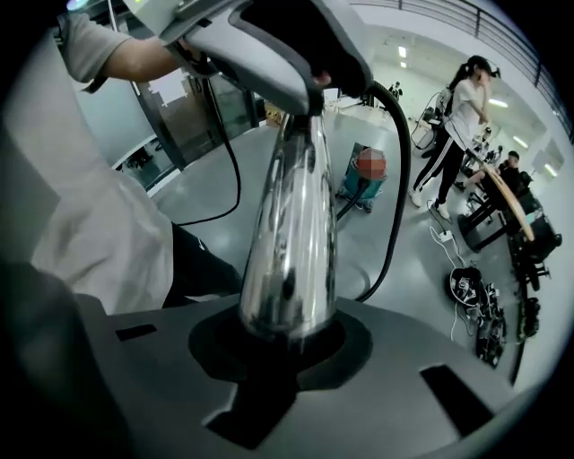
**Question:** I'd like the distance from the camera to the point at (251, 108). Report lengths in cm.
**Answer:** About 203.0 cm.

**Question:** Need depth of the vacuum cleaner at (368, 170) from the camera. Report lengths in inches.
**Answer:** I'd say 35.0 in.

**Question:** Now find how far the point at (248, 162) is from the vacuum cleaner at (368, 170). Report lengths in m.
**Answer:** Best guess: 1.422 m.

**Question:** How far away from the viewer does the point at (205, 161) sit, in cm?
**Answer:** It's 182.8 cm away.

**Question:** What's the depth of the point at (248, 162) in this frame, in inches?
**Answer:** The point at (248, 162) sits about 66.2 in away.

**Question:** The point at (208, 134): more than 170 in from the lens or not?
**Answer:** No.

